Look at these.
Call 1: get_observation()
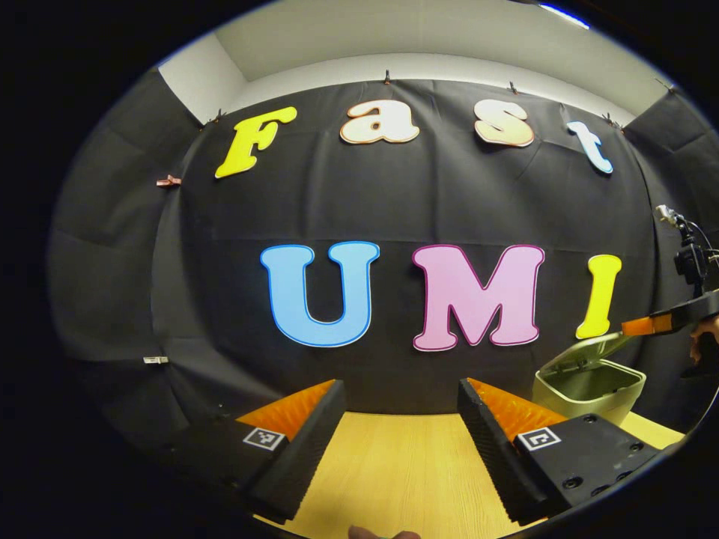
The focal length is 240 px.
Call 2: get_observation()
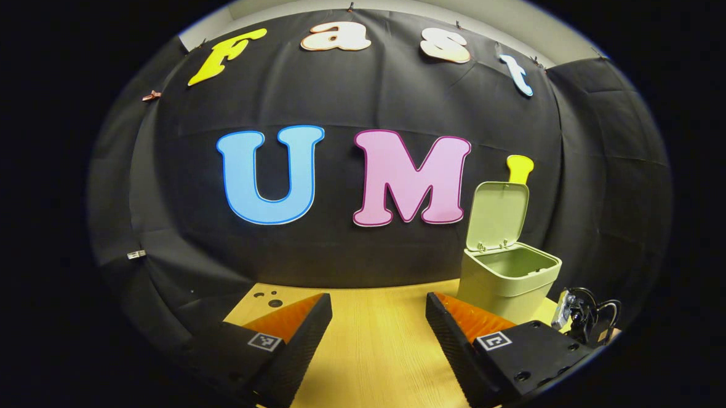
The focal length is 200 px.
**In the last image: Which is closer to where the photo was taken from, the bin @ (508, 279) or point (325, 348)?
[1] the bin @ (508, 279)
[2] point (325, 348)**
1

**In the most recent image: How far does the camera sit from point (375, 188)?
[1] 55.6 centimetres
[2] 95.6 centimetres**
1

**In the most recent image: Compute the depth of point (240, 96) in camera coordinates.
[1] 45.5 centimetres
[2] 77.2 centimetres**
1

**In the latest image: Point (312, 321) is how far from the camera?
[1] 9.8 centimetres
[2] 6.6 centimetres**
1

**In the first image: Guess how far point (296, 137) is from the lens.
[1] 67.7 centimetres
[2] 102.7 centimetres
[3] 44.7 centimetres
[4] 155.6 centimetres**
1

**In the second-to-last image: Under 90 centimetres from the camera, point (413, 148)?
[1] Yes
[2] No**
1

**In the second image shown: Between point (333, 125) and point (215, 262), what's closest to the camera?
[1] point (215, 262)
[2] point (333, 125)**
2

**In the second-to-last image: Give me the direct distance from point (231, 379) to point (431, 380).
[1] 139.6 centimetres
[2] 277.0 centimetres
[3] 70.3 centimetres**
3

